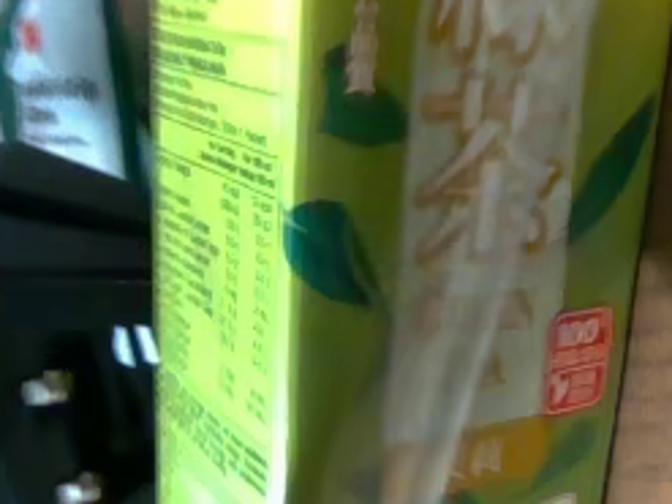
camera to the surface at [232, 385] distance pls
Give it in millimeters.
105 mm
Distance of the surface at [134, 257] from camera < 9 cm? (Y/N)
N
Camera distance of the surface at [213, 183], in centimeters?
10.6 cm
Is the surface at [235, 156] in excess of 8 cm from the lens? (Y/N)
Y
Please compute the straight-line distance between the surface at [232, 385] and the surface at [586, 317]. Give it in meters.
0.045 m
